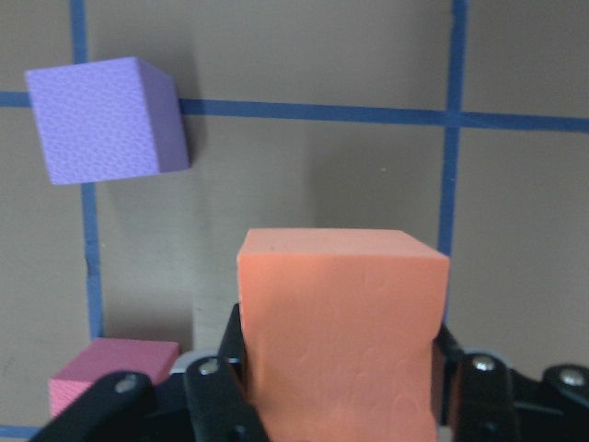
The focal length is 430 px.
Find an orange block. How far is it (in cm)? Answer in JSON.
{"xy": [342, 304], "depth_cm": 12.8}
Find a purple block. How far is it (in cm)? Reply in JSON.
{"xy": [107, 115], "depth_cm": 21.9}
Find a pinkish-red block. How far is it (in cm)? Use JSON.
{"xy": [109, 354], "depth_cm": 28.2}
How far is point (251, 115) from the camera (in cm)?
28.1
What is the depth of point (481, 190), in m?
0.29
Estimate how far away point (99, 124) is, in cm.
22.0
